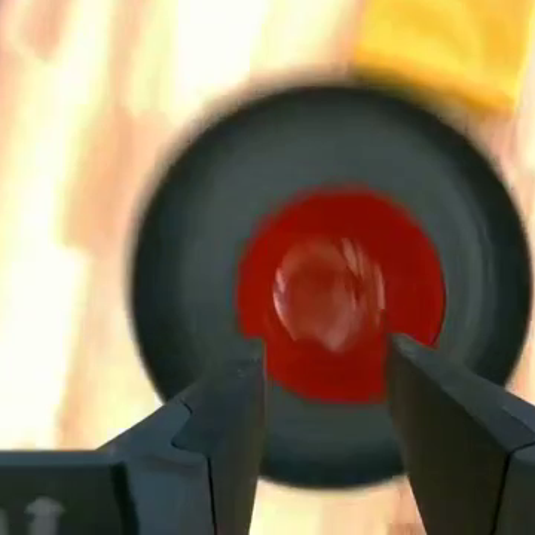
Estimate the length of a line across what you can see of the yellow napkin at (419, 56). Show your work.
True size ≈ 12.0 cm
Edge pixels: (354, 56), (525, 56)
Apparent size = 525 − 354 = 171 px
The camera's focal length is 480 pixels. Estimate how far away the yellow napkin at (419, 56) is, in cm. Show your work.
Depth = focal length × true size ÷ apparent size = 480 × 12.0 ÷ 171 = 33.7 cm
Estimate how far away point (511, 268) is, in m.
0.314
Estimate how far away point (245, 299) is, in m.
0.252
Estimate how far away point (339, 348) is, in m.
0.269
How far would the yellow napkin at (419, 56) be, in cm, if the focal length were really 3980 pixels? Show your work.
Depth = focal length × true size ÷ apparent size = 3980 × 12.0 ÷ 171 = 279.3 cm
